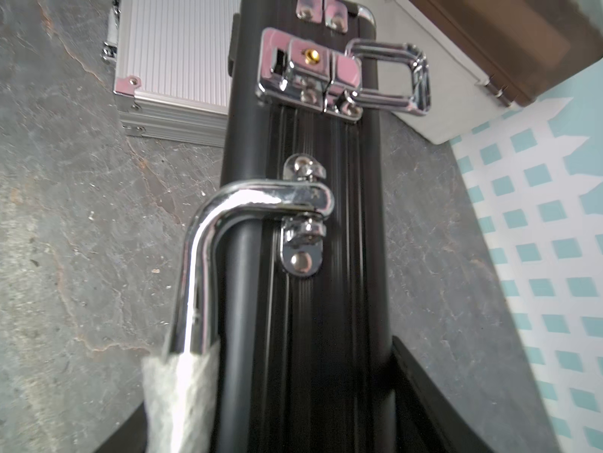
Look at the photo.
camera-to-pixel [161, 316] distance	23.8 centimeters.
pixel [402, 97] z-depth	9.4 centimeters.
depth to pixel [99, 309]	21.7 centimeters.
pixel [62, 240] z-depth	21.4 centimeters.
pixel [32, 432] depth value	18.5 centimeters.
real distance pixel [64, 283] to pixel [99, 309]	3.5 centimeters.
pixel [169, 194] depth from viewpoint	26.1 centimeters.
